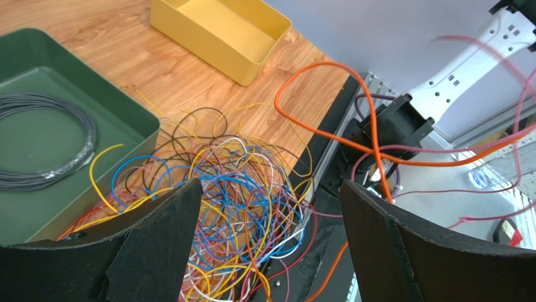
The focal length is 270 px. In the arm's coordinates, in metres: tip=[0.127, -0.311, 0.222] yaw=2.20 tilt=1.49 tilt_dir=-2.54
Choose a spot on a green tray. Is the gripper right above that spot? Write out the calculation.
Green tray: pixel (42, 135)
Where the gripper would land: (197, 264)
Error right in the image ≈ -0.195 m
Error up in the image ≈ 0.117 m
Image right, in the arm's axes = (cos(yaw), sin(yaw)) = (cos(2.20), sin(2.20)) = (-0.589, 0.808)
Image up, in the arm's axes = (-sin(yaw), cos(yaw)) = (-0.808, -0.589)
Move = error right × image right + error up × image up = -0.195 × (-0.589, 0.808) + 0.117 × (-0.808, -0.589) = (0.020, -0.226) m
New position = tip + move = (0.127, -0.311) + (0.020, -0.226) = (0.147, -0.537) m
Length of the move = √(0.020² + (-0.226)²) = 0.227 m
Lined up (within 0.02 m)? 0.227 ≥ 0.02, so no
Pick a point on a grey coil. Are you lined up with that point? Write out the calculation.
Grey coil: pixel (17, 102)
Where the gripper would land: (197, 264)
Error right in the image ≈ -0.230 m
Error up in the image ≈ 0.149 m
Image right, in the arm's axes = (cos(yaw), sin(yaw)) = (cos(2.20), sin(2.20)) = (-0.589, 0.808)
Image up, in the arm's axes = (-sin(yaw), cos(yaw)) = (-0.808, -0.589)
Move = error right × image right + error up × image up = -0.230 × (-0.589, 0.808) + 0.149 × (-0.808, -0.589) = (0.015, -0.274) m
New position = tip + move = (0.127, -0.311) + (0.015, -0.274) = (0.142, -0.585) m
Length of the move = √(0.015² + (-0.274)²) = 0.274 m
Lined up (within 0.02 m)? 0.274 ≥ 0.02, so no
